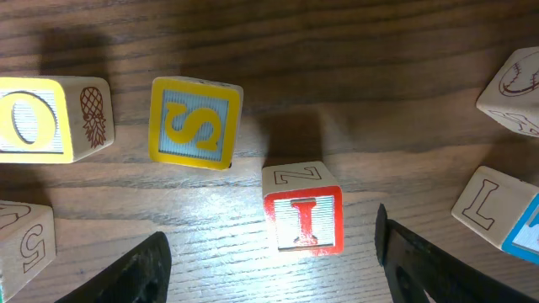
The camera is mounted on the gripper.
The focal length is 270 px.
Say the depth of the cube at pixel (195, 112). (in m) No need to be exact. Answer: 0.09m.
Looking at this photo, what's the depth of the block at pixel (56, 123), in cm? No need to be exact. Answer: 9cm.
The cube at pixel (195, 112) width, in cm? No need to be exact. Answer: 3cm.
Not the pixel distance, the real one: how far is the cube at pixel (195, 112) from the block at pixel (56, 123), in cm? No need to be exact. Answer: 5cm.
